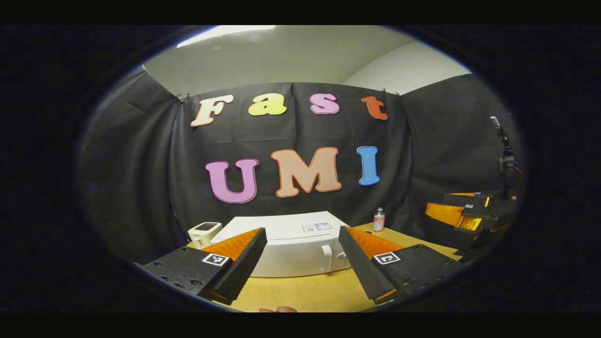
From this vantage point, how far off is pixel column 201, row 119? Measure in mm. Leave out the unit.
572
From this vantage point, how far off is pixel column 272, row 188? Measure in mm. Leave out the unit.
608
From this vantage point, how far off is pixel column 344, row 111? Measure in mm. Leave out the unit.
653
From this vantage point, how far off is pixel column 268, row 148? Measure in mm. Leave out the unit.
610
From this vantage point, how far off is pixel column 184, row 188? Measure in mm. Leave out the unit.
552
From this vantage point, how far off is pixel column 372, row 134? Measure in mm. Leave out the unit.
667
